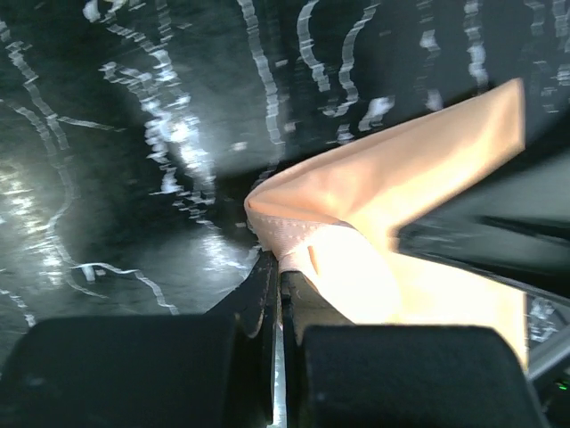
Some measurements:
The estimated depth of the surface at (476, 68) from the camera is 22 centimetres.
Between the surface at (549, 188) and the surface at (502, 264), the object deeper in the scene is the surface at (502, 264).
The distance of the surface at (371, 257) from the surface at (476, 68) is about 14 centimetres.
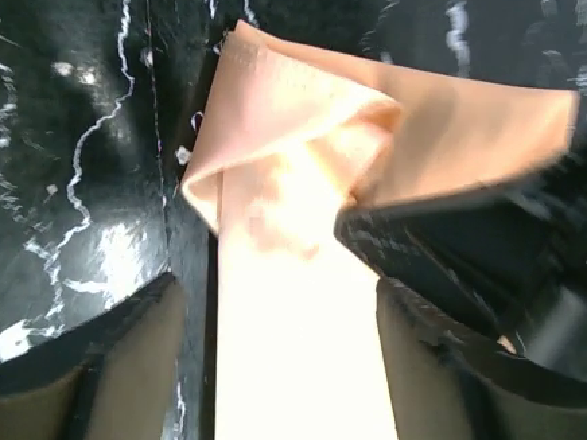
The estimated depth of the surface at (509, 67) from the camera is 25 centimetres.
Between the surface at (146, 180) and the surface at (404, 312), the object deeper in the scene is the surface at (146, 180).
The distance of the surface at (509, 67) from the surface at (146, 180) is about 17 centimetres.
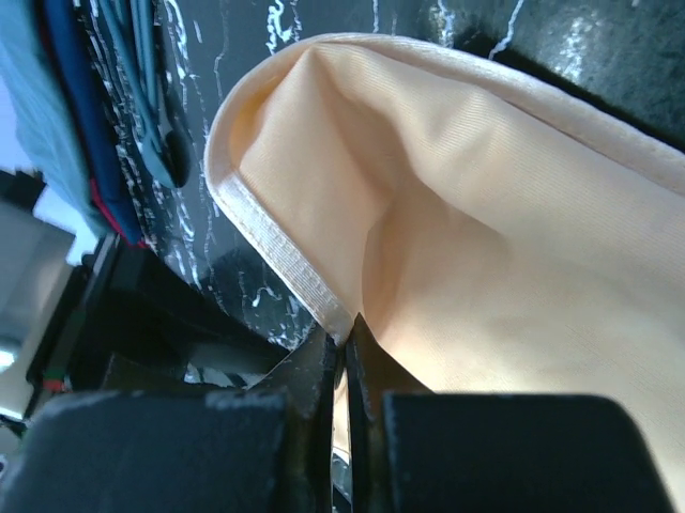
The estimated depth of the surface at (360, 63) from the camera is 11 centimetres.
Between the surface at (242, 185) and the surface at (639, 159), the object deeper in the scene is the surface at (242, 185).
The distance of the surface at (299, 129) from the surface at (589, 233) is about 8 centimetres.
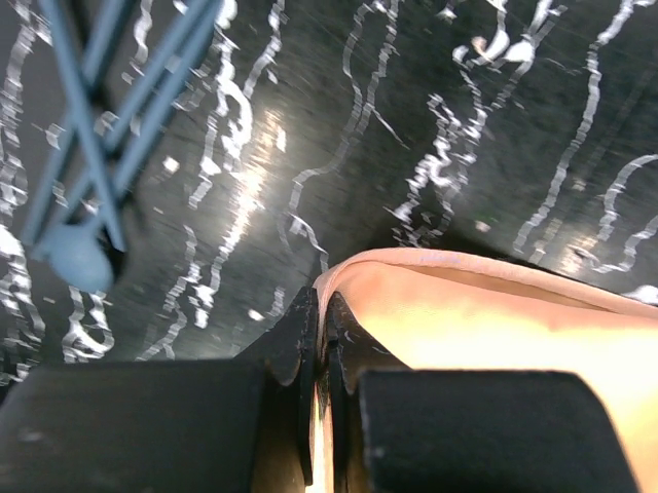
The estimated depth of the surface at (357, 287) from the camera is 17 centimetres.
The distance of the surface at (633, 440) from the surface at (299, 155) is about 22 centimetres.
